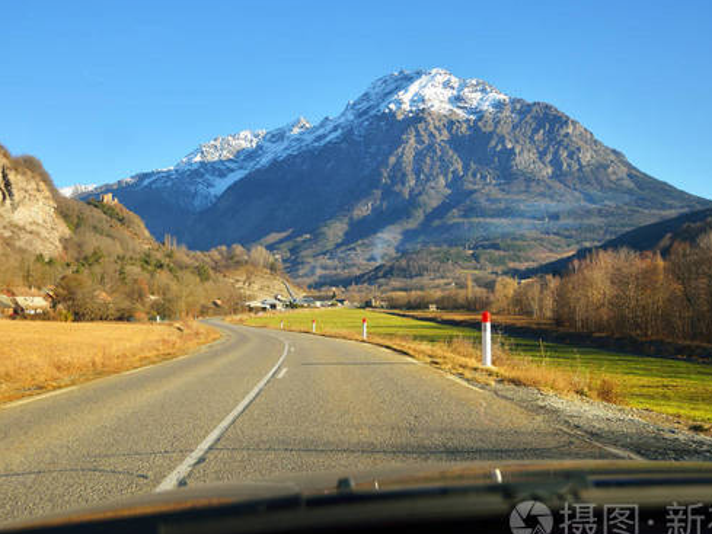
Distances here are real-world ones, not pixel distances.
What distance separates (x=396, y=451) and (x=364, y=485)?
10.0 feet

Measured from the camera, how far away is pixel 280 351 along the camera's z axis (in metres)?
23.1

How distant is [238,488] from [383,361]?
15.1 metres

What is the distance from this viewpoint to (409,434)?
20.0ft

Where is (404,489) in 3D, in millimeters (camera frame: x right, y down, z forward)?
(203, 967, 2153)

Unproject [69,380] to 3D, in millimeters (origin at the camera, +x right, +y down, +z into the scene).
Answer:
(-7798, 3093, 12911)

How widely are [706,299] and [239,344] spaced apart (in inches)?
1601

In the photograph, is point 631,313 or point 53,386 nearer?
point 53,386

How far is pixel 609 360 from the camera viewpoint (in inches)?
1509

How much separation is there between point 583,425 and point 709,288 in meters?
46.8

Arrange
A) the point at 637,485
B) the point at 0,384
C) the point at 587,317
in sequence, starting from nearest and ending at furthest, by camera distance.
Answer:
the point at 637,485, the point at 0,384, the point at 587,317

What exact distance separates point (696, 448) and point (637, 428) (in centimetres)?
123

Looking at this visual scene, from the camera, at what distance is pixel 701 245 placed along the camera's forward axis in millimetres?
51520

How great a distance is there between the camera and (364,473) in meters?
2.71

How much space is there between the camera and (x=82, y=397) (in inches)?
375

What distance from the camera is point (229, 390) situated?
10.4m

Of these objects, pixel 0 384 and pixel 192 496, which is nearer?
pixel 192 496

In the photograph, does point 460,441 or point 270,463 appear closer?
point 270,463

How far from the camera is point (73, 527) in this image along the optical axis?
5.73ft

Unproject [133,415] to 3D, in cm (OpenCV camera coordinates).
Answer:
(-352, 235, 757)

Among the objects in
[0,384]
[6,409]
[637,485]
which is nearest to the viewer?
[637,485]

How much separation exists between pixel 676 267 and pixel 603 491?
5828 cm

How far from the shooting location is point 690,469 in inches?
106
